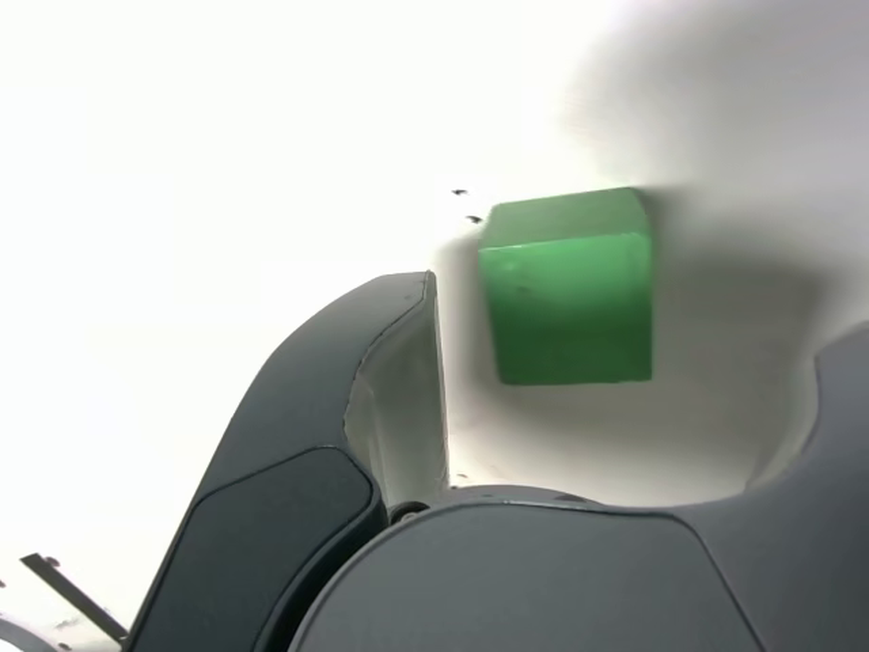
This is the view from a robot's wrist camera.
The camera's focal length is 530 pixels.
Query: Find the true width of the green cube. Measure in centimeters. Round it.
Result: 4 centimetres.
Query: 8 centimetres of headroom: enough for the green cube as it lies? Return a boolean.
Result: True
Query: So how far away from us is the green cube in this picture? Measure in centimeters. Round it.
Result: 12 centimetres.
